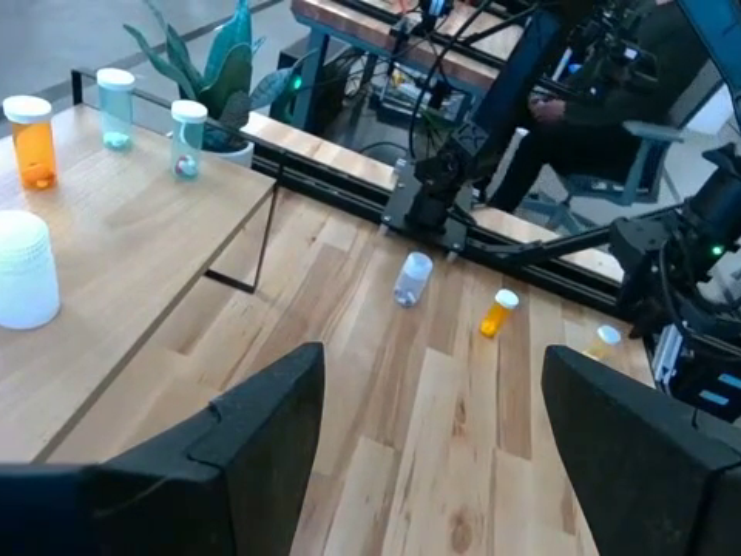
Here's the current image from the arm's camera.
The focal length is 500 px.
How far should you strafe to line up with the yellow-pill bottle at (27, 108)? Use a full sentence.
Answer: The side-to-side move that centers the gripper on the yellow-pill bottle at (27, 108) is 26.2 cm to the left.
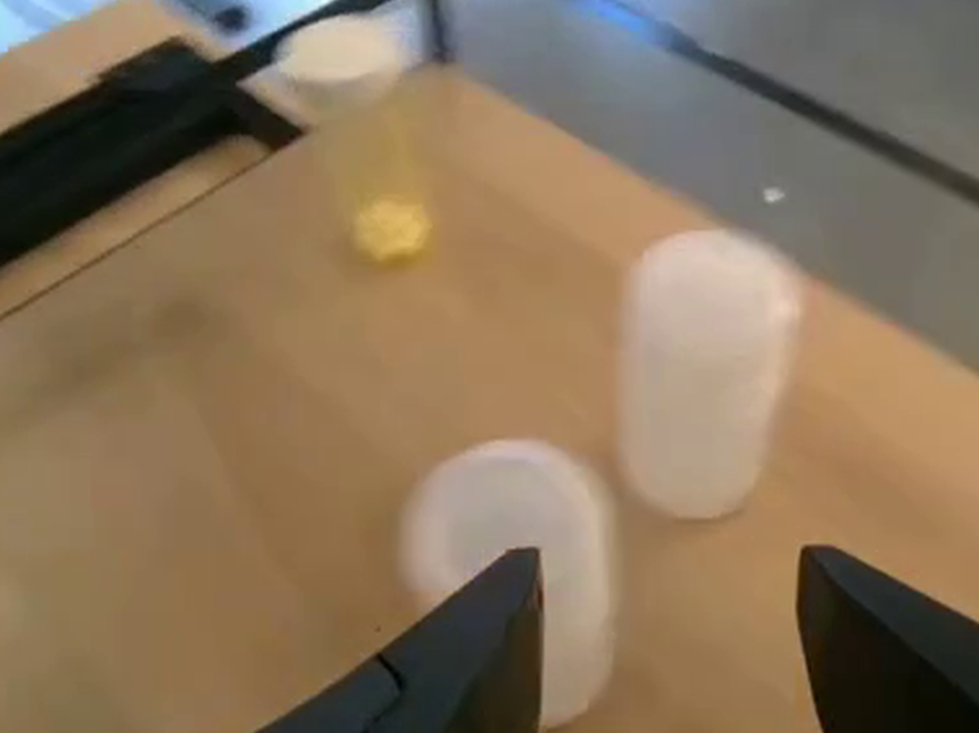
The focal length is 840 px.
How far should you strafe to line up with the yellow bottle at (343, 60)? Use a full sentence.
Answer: The side-to-side move that centers the gripper on the yellow bottle at (343, 60) is 7.0 cm to the left.
